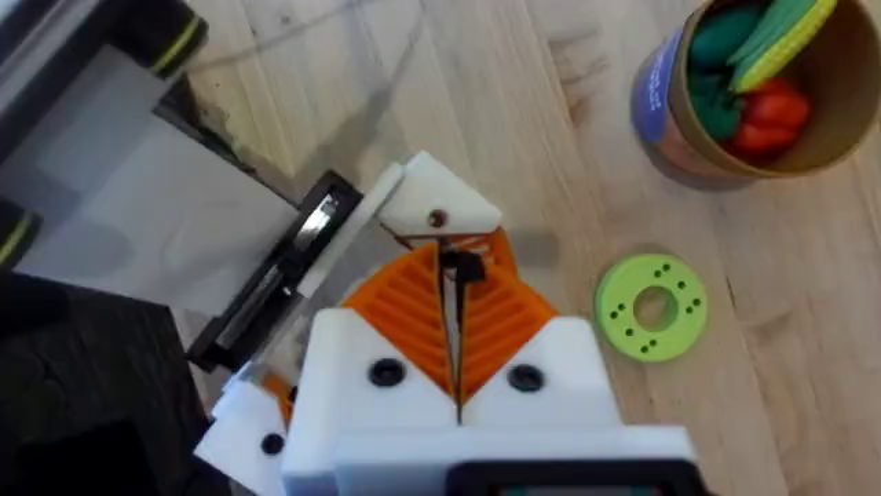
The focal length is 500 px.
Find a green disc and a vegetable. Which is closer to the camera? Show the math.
Green disc: at (658, 273), depth ~ 41.0 cm
Vegetable: at (775, 112), depth ~ 35.9 cm
Depths: 35.9 < 41.0
Closer: vegetable
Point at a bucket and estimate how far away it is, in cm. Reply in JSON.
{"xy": [833, 70], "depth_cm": 36.1}
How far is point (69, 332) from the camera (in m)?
1.139
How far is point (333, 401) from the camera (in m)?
0.129
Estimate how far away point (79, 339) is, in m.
1.141
